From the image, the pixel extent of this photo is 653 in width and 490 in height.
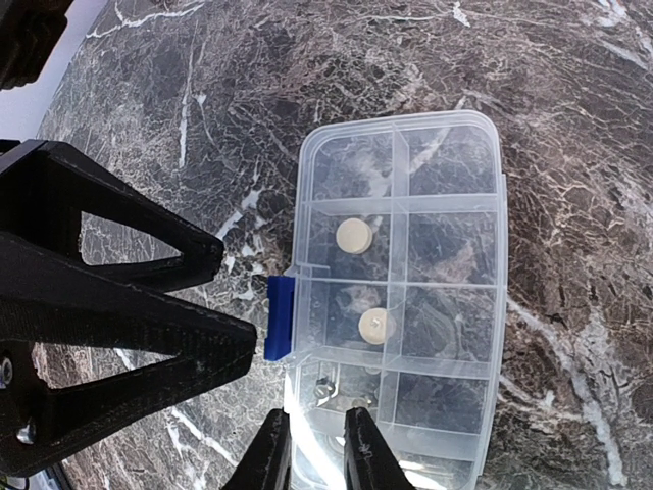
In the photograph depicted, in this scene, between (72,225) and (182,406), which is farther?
(182,406)

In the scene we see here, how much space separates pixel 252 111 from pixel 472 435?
16.5 cm

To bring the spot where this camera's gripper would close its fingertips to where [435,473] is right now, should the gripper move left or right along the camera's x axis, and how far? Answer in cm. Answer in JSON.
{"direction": "right", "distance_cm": 4.1}

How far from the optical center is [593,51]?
0.09 meters

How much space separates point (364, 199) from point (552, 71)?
0.09 m

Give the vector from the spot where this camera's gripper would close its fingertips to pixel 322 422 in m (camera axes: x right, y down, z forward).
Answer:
(0.002, 0.014, 0.027)

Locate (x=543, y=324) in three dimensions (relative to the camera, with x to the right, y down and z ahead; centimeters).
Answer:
(7.1, 2.5, 9.2)

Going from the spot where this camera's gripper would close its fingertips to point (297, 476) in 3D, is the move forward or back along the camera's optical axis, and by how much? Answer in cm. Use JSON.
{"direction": "forward", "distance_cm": 2.9}

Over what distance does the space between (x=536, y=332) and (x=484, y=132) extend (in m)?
0.07

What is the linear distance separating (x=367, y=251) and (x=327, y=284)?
0.064 ft

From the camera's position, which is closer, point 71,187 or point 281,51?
point 71,187

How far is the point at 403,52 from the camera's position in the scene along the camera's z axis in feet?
0.41

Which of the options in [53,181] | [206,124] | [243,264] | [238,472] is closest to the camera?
[238,472]

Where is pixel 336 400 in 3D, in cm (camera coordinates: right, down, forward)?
(0.7, 5.7, 12.0)

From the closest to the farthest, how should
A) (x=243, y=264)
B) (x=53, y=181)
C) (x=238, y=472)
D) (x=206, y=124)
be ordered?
1. (x=238, y=472)
2. (x=53, y=181)
3. (x=243, y=264)
4. (x=206, y=124)

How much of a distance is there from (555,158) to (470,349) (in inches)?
2.74

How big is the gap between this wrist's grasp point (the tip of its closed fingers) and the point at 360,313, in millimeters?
42

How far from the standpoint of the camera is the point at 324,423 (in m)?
0.12

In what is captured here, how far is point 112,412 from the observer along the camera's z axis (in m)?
0.07

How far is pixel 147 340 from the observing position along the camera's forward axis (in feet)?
0.23

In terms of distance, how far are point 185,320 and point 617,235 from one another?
12.8 centimetres

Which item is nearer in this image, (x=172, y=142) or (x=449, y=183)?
(x=449, y=183)

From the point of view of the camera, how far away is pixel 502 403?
95mm

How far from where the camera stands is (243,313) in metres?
0.15

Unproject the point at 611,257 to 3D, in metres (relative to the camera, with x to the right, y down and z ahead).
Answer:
(0.093, 0.004, 0.084)

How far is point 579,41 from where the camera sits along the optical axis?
0.300 feet

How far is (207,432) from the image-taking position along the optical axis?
0.490ft
